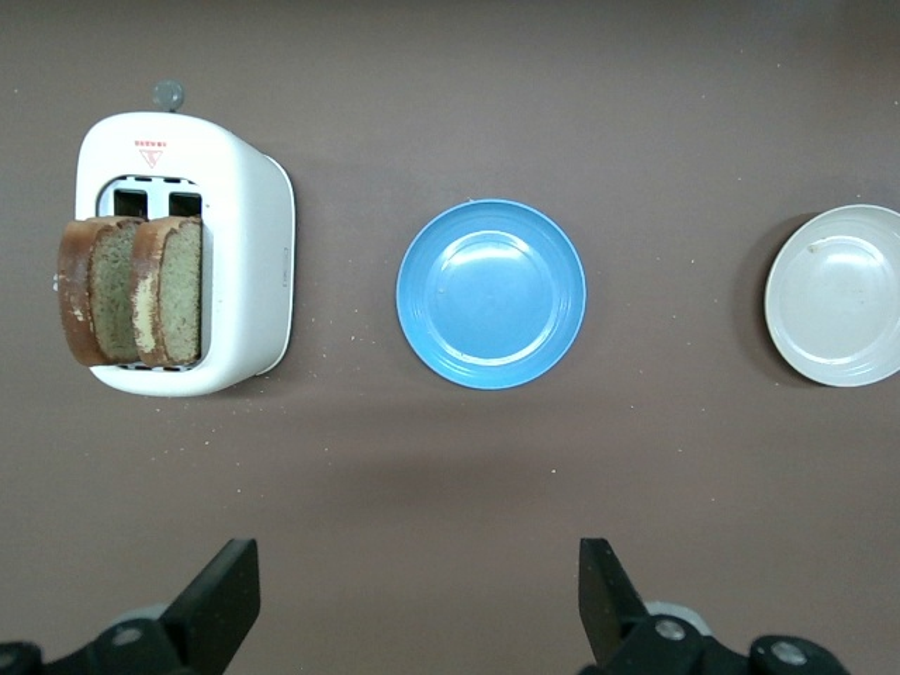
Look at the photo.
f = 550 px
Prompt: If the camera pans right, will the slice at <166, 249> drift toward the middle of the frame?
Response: no

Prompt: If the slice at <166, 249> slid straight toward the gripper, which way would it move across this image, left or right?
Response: right

